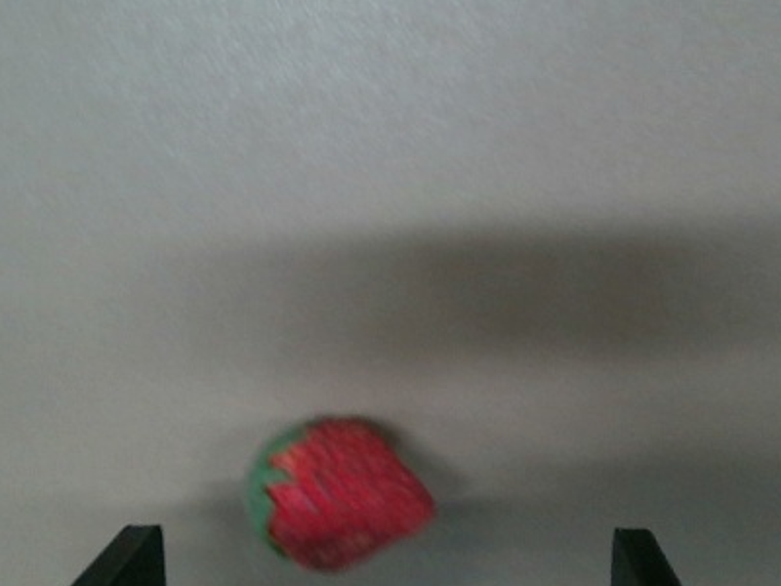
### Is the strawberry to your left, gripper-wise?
Yes.

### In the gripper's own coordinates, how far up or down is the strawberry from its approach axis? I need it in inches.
0.5 up

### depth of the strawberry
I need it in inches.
6.2

